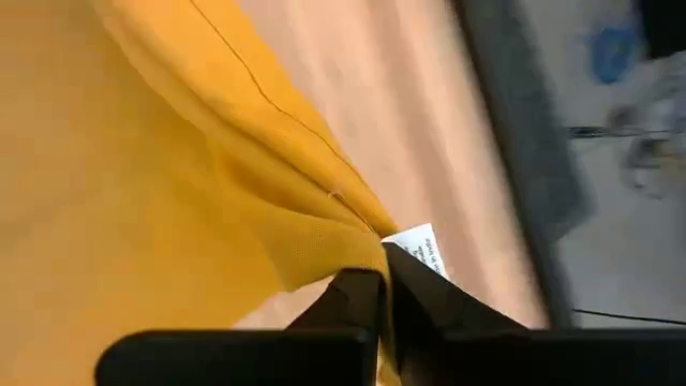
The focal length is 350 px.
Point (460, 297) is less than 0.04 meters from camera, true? No
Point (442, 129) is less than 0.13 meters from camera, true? No
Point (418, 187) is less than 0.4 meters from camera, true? Yes
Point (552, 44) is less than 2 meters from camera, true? Yes
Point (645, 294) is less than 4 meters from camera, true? Yes
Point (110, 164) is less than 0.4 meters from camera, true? Yes
